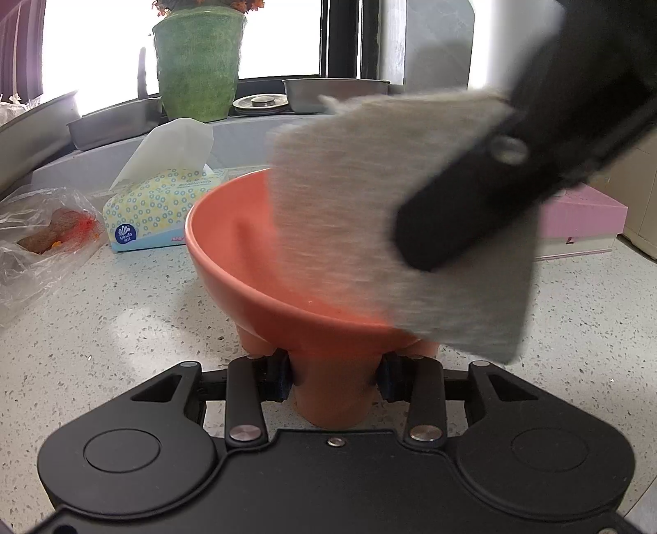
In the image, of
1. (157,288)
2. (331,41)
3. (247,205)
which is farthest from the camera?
(331,41)

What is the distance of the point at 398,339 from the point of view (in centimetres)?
8.8

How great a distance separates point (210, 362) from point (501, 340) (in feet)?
0.493

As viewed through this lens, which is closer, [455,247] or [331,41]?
[455,247]

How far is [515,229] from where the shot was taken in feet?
0.192

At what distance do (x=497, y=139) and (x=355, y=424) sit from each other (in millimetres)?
130

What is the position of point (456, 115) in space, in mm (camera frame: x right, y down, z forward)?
(29, -37, 63)

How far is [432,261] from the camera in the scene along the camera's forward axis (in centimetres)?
7.0

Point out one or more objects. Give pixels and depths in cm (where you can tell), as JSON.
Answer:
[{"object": "tissue box", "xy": [164, 209], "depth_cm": 24.9}, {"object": "plastic bag", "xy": [41, 238]}, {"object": "green vase", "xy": [199, 62], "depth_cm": 26.9}, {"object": "pink box", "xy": [582, 218], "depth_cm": 24.9}, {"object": "orange bowl", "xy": [230, 251]}]

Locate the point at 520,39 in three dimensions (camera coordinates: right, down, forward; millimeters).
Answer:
(173, -216, 186)

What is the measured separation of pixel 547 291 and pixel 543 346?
7.6 cm

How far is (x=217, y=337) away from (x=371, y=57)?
0.439 m

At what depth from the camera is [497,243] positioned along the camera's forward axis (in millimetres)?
62

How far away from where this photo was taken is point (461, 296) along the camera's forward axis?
7.2cm

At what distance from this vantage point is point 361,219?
90mm

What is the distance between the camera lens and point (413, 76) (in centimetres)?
31.8

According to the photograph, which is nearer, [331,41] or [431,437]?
[431,437]

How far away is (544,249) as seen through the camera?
0.851ft
